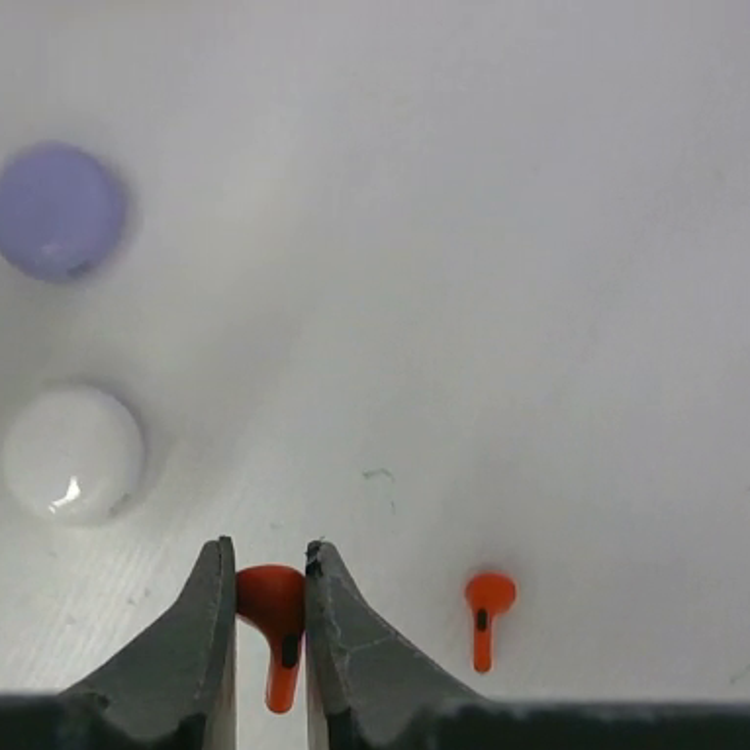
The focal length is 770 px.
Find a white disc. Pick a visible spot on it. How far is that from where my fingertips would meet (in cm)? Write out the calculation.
Where the fingertips would meet: at (276, 557), depth ≈ 14.9 cm
White disc: at (75, 449), depth ≈ 25.7 cm
Forward = object depth − fingertip depth = 25.7 − 14.9 = 10.8 cm
Right of the fingertips ≈ -6.9 cm
Down from the fingertips ≈ -2.4 cm
Distance = √(forward² + right² + down²) = √(10.8² + (-6.9)² + (-2.4)²) = 13.0 cm
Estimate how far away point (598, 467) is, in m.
0.26
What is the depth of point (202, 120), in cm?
28.5
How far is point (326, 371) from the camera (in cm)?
27.0
